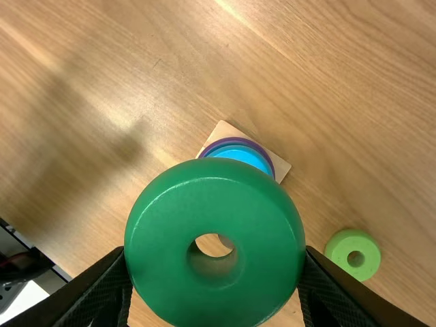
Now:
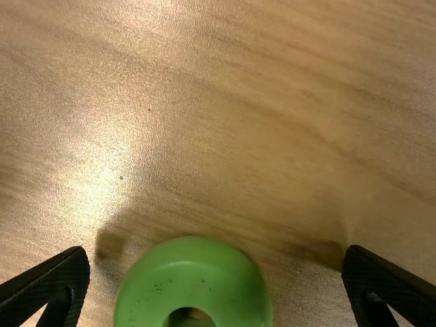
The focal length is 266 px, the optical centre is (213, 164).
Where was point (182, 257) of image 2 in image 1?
[362, 236]
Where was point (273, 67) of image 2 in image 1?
[404, 186]
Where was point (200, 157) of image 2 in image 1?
[369, 205]
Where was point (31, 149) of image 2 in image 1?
[312, 181]
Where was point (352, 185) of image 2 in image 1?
[414, 233]
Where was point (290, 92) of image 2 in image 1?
[406, 196]
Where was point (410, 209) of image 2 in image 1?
[430, 247]
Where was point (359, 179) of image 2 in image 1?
[417, 231]
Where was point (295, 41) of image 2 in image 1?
[414, 181]
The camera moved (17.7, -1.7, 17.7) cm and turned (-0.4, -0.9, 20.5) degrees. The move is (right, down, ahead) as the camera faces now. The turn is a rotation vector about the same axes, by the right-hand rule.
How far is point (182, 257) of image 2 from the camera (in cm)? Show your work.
In image 1: (362, 236)
Lens distortion: small
Without the rotation = (362, 236) rotated by (0.4, 0.9, -20.5) degrees = (383, 177)
Parallax in x = 383 - 182 = 201 px
Pixels from centre = 383 - 213 = 170 px
Depth = (focal length · move right - pixels from centre · move ahead) / parallax = (266 · 17.7 - 170 · 17.7) / 201 = (4708.2 - 3009) / 201 = 1699.2 / 201 = 8.5 cm
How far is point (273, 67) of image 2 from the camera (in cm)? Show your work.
In image 1: (404, 186)
Lens distortion: small
Without the rotation = (404, 186) rotated by (0.4, 0.9, -20.5) degrees = (406, 115)
Parallax in x = 406 - 273 = 133 px
Pixels from centre = 406 - 213 = 193 px
Depth = (focal length · move right - pixels from centre · move ahead) / parallax = (266 · 17.7 - 193 · 17.7) / 133 = (4708.2 - 3416.1) / 133 = 1292.1 / 133 = 9.7 cm
